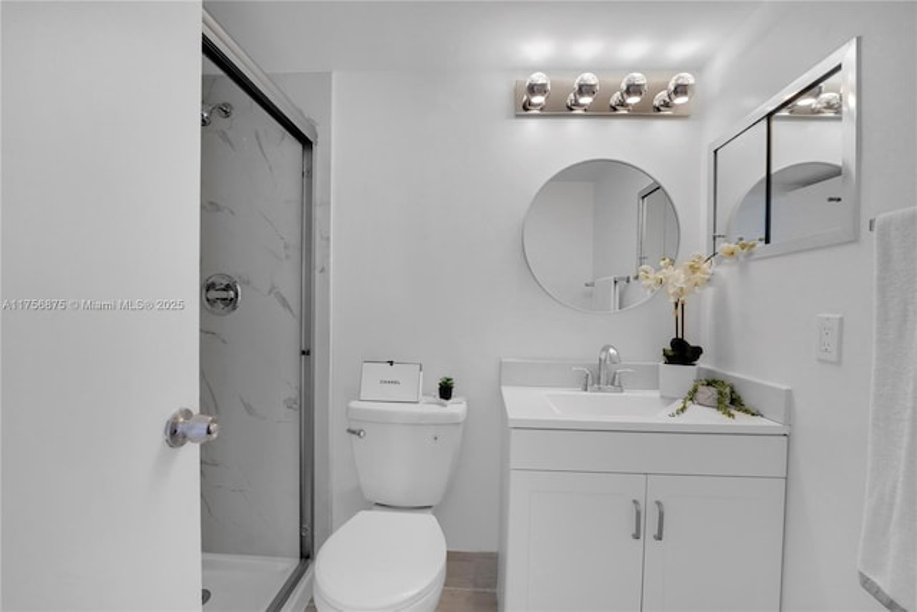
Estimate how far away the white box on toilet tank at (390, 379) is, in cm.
175.9
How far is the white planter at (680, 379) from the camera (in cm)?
163.9
